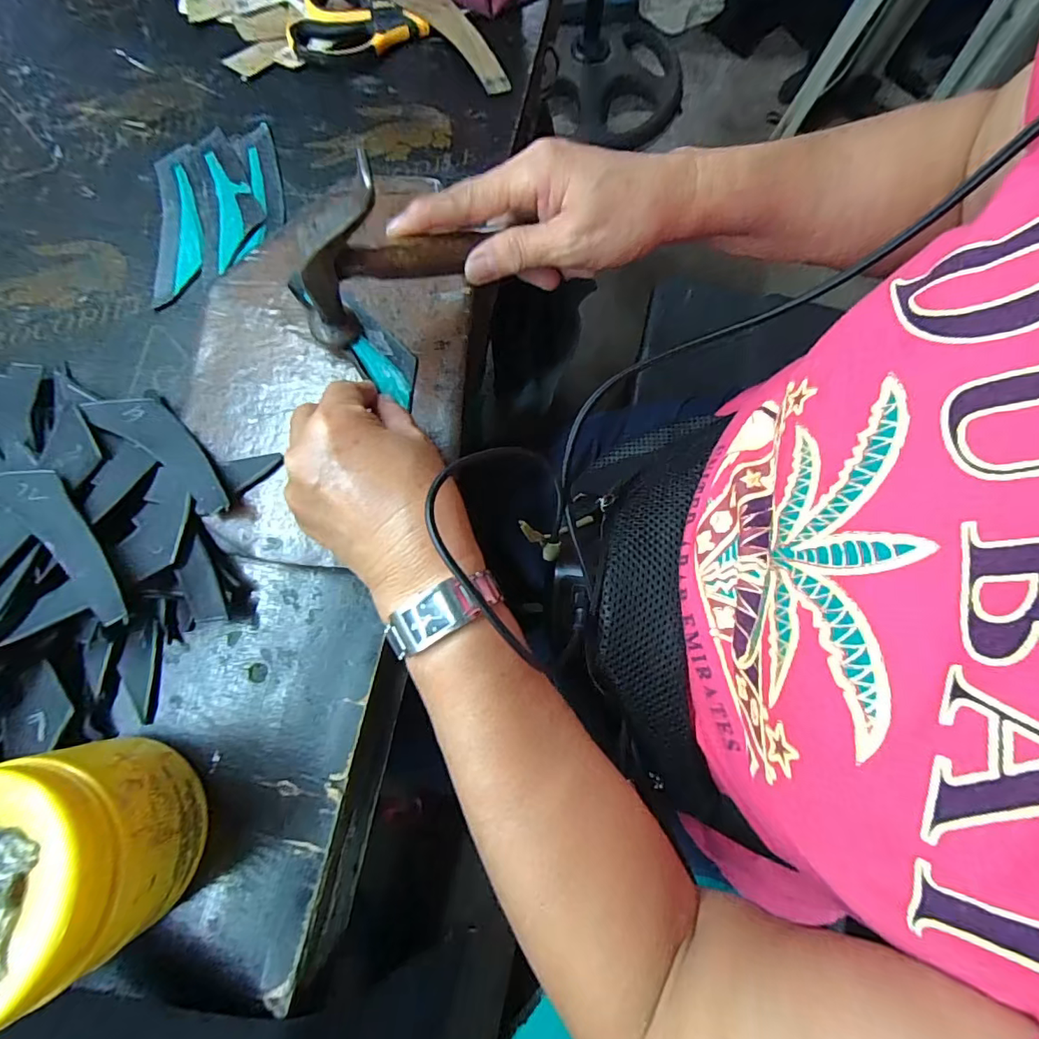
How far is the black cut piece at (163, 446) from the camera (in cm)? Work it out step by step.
Edges: (99, 400), (229, 508)
Physical span ≈ 10.2 cm
Span in pixels = sqrt((229 - 99)^2 + (508 - 400)^2) = 169 px
Focal length ≈ 510 px
Distance = focal length * physical span / span in pixels = 510 * 10.2 / 169 = 30.8 cm
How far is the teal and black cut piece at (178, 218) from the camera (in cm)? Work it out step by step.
Edges: (181, 147), (177, 299)
Physical span ≈ 11.0 cm
Span in pixels = sqrt((181 - 177)^2 + (299 - 147)^2) = 152 px
Distance = focal length * physical span / span in pixels = 510 * 11.0 / 152 = 36.9 cm
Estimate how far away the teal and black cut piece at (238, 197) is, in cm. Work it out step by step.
Edges: (217, 132), (233, 265)
Physical span ≈ 9.9 cm
Span in pixels = sqrt((233 - 217)^2 + (265 - 132)^2) = 134 px
Distance = focal length * physical span / span in pixels = 510 * 9.9 / 134 = 37.7 cm
